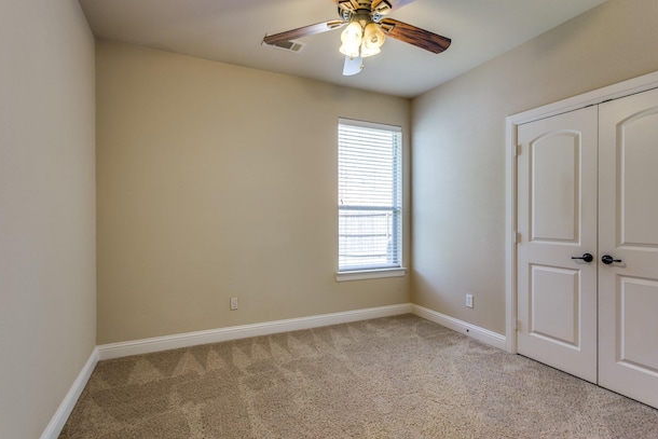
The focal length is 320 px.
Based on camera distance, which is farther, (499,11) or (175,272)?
(175,272)

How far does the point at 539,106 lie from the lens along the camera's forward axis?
8.88 ft

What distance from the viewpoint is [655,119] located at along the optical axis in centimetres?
207

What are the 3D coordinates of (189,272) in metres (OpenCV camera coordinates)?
(-1.33, 0.51, 3.11)

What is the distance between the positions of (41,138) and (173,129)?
141 centimetres

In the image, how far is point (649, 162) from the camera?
2.09 metres

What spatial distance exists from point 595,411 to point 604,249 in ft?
3.56

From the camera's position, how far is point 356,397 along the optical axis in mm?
2216

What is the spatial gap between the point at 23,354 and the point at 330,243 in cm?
268

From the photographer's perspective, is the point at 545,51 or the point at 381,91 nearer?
the point at 545,51

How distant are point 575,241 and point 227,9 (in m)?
3.17

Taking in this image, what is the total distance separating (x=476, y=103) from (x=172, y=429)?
12.1 ft

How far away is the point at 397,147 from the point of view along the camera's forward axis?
418cm

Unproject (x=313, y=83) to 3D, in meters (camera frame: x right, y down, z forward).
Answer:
(-0.17, -1.52, 3.64)

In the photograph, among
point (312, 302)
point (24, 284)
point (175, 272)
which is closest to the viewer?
point (24, 284)

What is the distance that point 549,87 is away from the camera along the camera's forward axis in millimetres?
2643

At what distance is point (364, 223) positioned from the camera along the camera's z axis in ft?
13.1

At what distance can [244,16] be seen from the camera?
248 centimetres

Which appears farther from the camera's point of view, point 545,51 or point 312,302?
point 312,302

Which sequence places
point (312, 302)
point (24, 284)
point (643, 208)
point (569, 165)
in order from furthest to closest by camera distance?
1. point (312, 302)
2. point (569, 165)
3. point (643, 208)
4. point (24, 284)

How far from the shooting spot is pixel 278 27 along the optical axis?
2.62 m

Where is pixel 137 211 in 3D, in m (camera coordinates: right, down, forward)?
(-1.72, -0.07, 2.92)

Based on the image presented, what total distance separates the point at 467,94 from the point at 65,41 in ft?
11.1
